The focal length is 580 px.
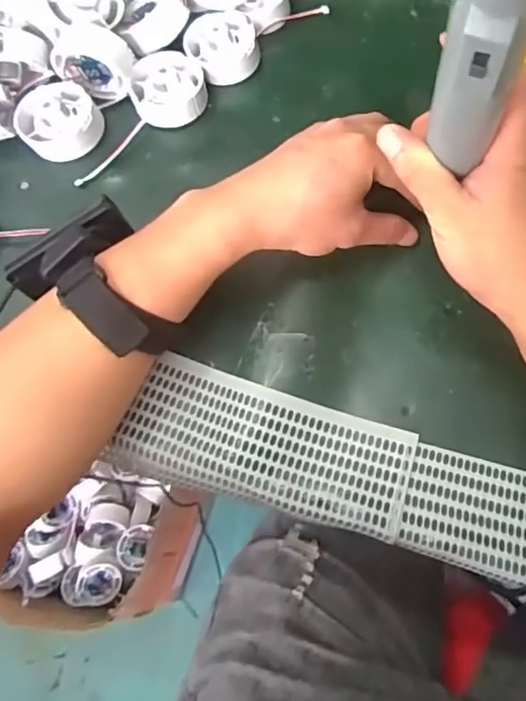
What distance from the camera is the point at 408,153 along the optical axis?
0.27 m

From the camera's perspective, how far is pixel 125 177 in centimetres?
42.2

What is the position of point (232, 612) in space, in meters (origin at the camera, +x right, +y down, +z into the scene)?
(-0.015, 0.201, 0.540)

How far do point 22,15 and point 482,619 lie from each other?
25.96 inches

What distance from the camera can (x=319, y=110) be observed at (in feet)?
1.39

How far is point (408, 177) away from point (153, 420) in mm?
206

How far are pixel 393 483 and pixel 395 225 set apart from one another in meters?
0.15

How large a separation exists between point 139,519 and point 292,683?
495mm

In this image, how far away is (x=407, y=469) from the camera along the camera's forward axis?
34.0 centimetres

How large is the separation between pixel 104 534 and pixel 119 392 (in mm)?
623

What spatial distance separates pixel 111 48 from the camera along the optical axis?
412mm

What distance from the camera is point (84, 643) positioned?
113.7 cm

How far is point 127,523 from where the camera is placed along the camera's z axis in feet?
3.06

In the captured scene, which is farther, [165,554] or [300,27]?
[165,554]

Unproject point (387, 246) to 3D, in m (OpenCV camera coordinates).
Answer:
(0.085, -0.072, 0.371)

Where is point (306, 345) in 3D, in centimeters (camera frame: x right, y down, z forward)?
(3.1, -0.8, 36.5)

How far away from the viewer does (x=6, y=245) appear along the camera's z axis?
1.408 feet

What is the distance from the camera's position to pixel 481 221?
26.4cm

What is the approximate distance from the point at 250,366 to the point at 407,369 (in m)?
0.10
